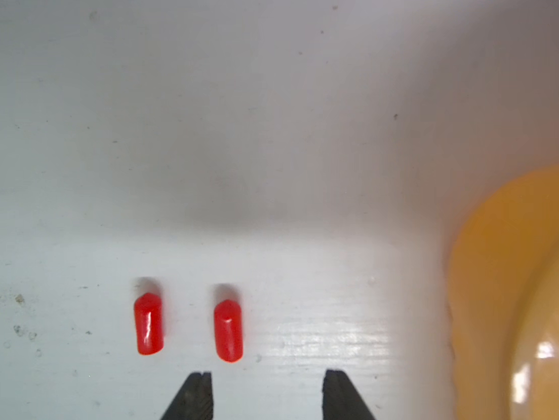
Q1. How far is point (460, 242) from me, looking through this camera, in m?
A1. ~0.138 meters

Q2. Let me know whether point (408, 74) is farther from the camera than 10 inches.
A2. no

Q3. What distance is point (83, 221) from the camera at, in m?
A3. ~0.148 meters

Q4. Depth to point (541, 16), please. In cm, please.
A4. ~12.1 centimeters

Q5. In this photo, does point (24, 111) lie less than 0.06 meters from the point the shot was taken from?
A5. no

